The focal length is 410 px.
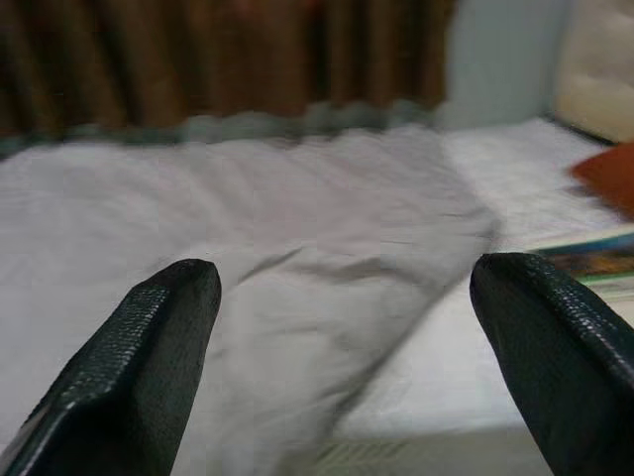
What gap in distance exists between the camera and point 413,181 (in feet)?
3.00

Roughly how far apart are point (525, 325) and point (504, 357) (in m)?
0.01

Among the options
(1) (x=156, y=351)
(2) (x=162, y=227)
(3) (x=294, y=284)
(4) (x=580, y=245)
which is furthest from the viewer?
(2) (x=162, y=227)

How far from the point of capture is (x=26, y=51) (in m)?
1.01

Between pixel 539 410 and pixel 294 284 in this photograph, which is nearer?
pixel 539 410

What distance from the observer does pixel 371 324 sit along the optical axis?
507mm

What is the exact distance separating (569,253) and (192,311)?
737 mm

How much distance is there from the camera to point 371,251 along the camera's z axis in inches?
24.26

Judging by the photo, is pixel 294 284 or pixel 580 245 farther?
pixel 580 245

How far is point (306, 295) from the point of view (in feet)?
1.81

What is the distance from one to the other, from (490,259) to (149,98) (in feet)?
3.88

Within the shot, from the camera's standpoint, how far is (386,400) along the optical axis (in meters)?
0.47

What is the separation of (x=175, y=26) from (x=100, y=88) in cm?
25.9

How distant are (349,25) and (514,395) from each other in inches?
43.39

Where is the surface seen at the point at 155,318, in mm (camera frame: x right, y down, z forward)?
(-28, 14, 69)

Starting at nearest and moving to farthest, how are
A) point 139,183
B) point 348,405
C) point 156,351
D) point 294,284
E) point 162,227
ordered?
1. point 156,351
2. point 348,405
3. point 294,284
4. point 162,227
5. point 139,183

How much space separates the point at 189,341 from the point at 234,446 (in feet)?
1.26

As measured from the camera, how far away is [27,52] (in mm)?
1015

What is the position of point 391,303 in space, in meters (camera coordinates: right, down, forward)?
(0.096, 0.089, 0.544)

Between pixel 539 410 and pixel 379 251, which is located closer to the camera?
pixel 539 410

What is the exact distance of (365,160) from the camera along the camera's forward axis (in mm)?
1039

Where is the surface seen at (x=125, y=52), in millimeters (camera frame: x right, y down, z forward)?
(-501, -476, 1032)

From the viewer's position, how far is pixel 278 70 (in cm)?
101.8
